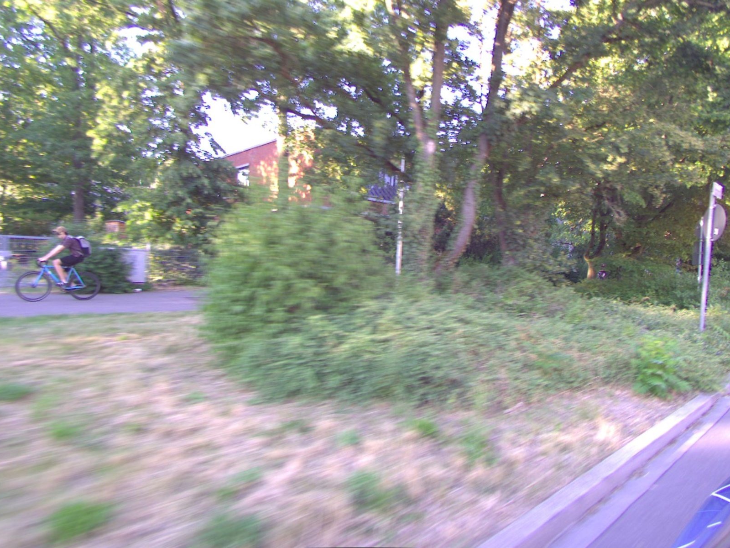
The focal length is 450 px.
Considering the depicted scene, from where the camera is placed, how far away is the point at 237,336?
5.29 meters

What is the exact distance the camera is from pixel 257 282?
5185 mm

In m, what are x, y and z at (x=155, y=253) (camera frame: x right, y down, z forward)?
(-7.17, -0.69, 15.48)

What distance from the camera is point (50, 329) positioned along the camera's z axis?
6.87m

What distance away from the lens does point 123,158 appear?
20328mm

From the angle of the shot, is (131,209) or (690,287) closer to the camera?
(690,287)

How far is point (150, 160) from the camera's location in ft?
55.5

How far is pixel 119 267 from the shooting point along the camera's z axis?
1318 cm

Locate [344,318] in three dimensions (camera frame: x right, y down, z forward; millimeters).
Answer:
(-230, 476, 5035)

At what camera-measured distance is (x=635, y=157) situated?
9715 mm

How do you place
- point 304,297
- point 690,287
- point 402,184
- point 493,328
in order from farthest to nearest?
1. point 690,287
2. point 402,184
3. point 493,328
4. point 304,297

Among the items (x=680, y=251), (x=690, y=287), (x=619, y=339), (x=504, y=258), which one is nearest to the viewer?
(x=619, y=339)

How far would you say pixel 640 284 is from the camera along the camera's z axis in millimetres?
14575

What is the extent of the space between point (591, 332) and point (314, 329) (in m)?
4.03

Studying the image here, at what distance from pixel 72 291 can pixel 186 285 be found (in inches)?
279

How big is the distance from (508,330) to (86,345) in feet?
17.9

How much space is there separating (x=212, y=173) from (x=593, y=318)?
46.3ft

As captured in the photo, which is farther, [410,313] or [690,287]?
[690,287]

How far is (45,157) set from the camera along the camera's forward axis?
65.8 ft

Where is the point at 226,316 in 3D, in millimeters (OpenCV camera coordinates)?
(-1569, 464, 5150)

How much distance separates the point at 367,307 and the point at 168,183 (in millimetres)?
13975

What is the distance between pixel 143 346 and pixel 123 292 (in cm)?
773

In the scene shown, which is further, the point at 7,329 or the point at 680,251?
the point at 680,251
